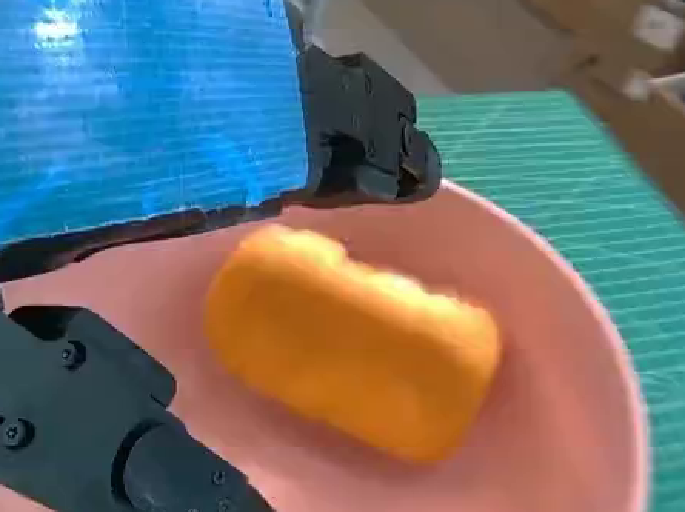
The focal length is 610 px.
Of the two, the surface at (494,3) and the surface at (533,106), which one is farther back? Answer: surface at (494,3)
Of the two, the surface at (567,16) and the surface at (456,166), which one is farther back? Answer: surface at (567,16)
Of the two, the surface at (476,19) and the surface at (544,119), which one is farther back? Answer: surface at (476,19)
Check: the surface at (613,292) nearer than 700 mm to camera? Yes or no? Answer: Yes
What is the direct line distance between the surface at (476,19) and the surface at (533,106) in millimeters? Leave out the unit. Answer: 1538
